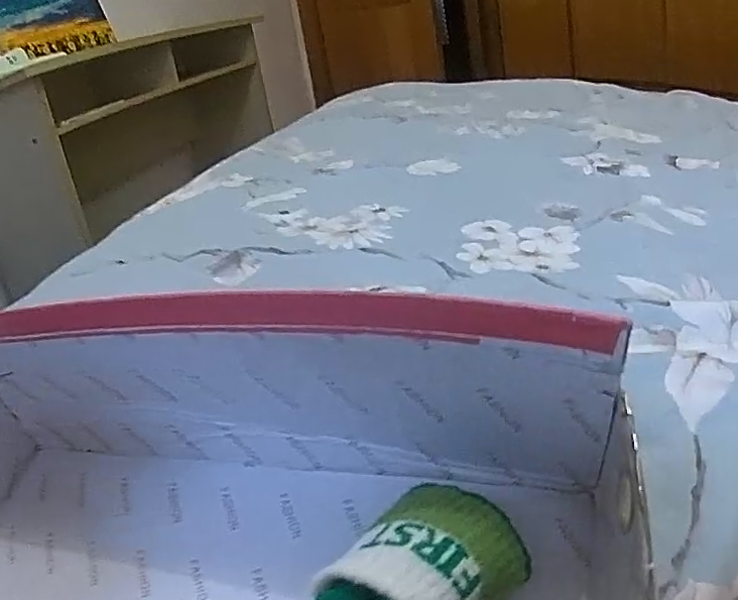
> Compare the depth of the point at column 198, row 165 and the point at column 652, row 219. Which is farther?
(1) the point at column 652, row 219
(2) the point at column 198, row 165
2
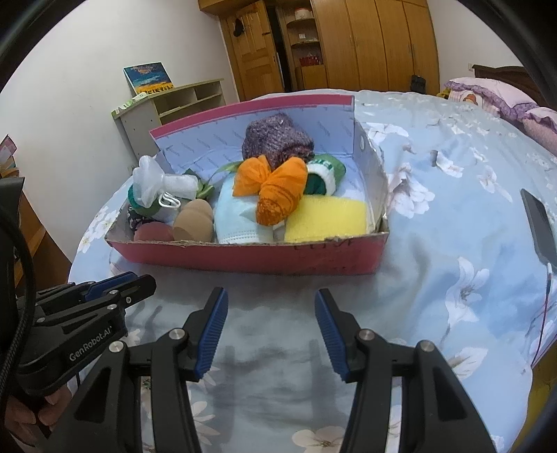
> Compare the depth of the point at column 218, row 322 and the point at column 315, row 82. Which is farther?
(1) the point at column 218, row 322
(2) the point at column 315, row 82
2
